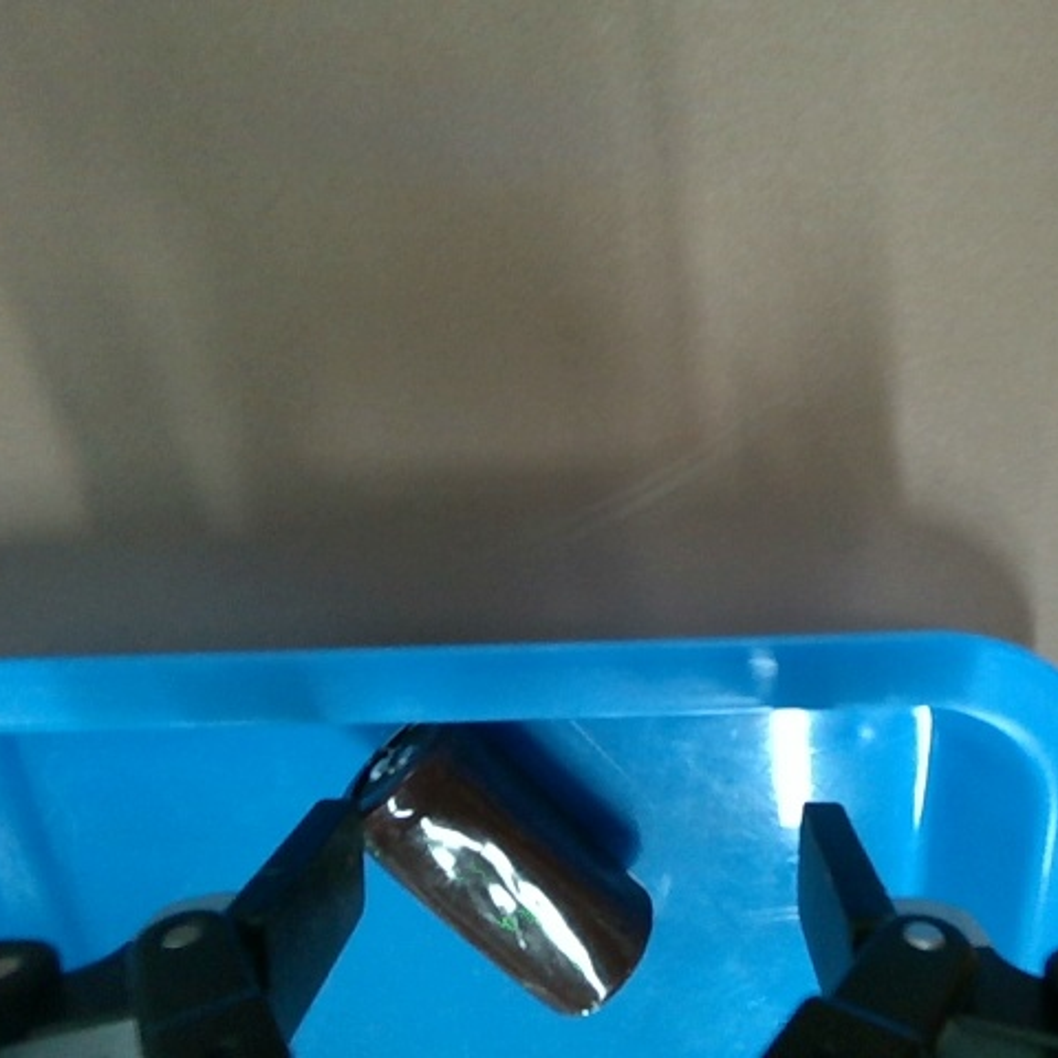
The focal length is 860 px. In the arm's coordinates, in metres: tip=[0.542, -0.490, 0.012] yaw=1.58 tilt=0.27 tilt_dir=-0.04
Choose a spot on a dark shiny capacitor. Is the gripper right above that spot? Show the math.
Dark shiny capacitor: pixel (508, 893)
Spot straight below the gripper: (581, 861)
Gap right in the image ≈ -0.014 m
Gap up in the image ≈ -0.002 m
Image right, in the arm's axes = (cos(yaw), sin(yaw)) = (cos(1.58), sin(1.58)) = (-0.009, 1.000)
Image up, in the arm's axes = (-sin(yaw), cos(yaw)) = (-1.000, -0.009)
Move = gap right · image right + gap up · image up = -0.014 · (-0.009, 1.000) + (-0.002) · (-1.000, -0.009) = (0.002, -0.014) m
New position = tip + move = (0.542, -0.490) + (0.002, -0.014) = (0.544, -0.504) m
Distance to move = √(0.002² + (-0.014)²) = 0.014 m
Lined up (within 0.02 m)? 0.014 < 0.02, so yes
